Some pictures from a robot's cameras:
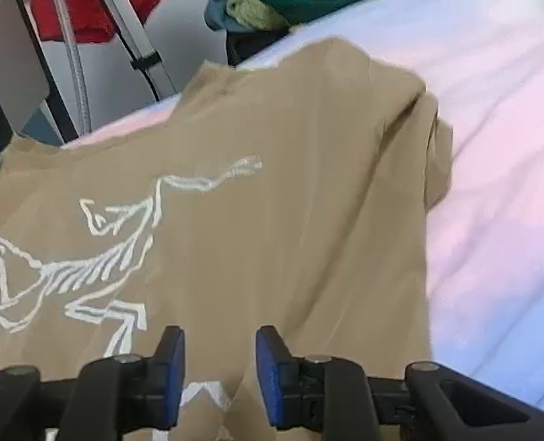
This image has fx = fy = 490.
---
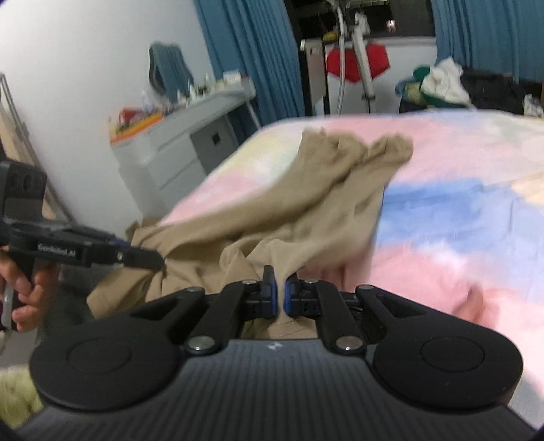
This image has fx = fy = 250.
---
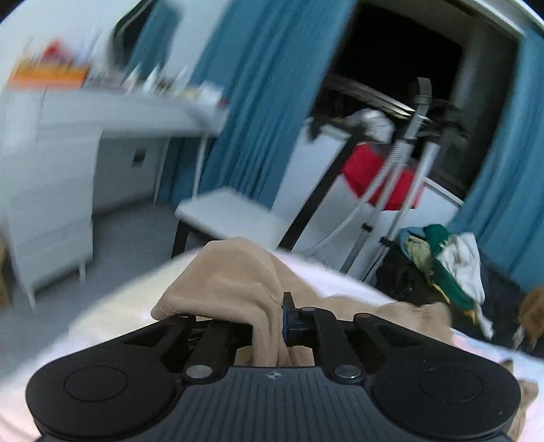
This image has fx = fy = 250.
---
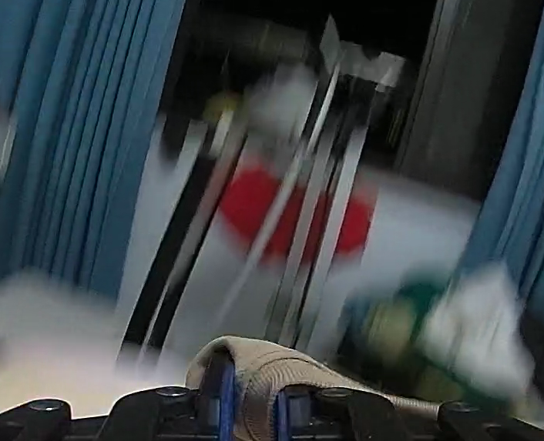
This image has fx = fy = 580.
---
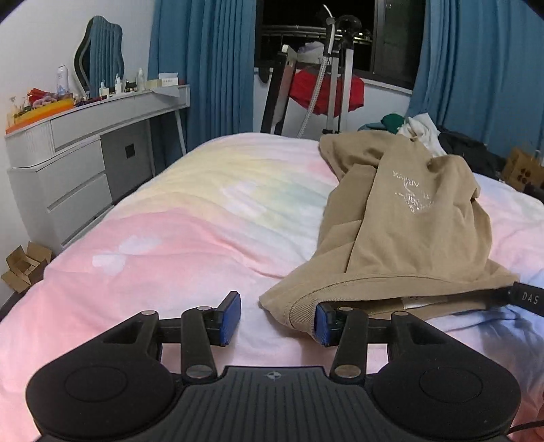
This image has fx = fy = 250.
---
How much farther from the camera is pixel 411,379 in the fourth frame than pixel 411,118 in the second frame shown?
73.7 cm.
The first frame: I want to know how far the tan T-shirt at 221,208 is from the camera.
Approximately 27.8 cm.
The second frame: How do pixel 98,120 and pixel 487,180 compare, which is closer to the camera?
Pixel 487,180.
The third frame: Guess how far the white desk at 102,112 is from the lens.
Approximately 63.3 cm.
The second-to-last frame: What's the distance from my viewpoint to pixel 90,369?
Approximately 59.9 cm.
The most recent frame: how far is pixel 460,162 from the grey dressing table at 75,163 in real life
Approximately 120.4 cm.
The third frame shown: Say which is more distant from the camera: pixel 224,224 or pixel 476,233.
Pixel 476,233.
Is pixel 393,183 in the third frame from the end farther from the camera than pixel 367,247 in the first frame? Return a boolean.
True
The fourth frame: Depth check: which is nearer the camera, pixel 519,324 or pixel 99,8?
Pixel 519,324.
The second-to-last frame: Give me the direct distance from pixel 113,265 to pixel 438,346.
Approximately 111.4 cm.
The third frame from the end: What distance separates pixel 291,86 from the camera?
Approximately 137.0 cm.
